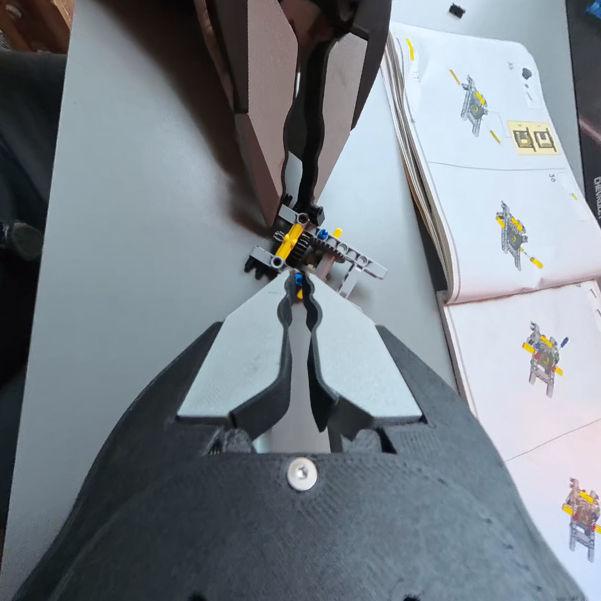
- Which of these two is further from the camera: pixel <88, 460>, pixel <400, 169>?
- pixel <400, 169>
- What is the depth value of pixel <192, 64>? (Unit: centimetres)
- about 18.2 centimeters
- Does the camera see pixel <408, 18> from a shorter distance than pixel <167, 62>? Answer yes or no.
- no
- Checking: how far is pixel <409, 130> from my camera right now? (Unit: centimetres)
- about 21.5 centimeters
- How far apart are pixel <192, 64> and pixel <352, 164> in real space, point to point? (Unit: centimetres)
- about 13.6 centimeters
